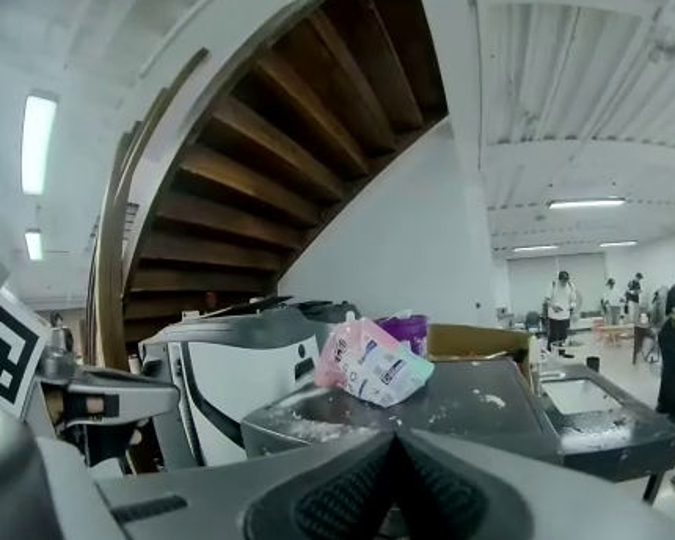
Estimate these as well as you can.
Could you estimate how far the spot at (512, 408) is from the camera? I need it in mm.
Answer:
Looks like 277 mm.
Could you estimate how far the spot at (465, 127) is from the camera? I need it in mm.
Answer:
Looks like 1534 mm.
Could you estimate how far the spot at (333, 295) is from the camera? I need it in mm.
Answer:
Looks like 1927 mm.
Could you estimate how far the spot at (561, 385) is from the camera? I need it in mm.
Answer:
Looks like 746 mm.
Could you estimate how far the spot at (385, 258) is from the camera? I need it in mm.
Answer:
Looks like 1753 mm.
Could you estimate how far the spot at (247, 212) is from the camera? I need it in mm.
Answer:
Looks like 1628 mm.
